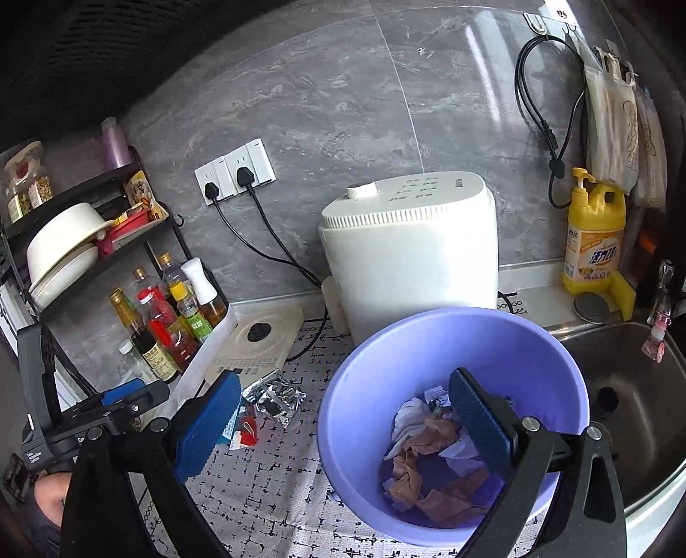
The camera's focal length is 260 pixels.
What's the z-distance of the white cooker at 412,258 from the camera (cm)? 23.4cm
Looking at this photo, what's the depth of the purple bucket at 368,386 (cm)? 22.4cm
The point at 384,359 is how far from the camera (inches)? 9.1in
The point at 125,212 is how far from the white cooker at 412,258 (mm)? 543mm
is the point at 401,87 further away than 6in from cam yes
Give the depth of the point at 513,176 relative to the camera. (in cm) 35.4cm
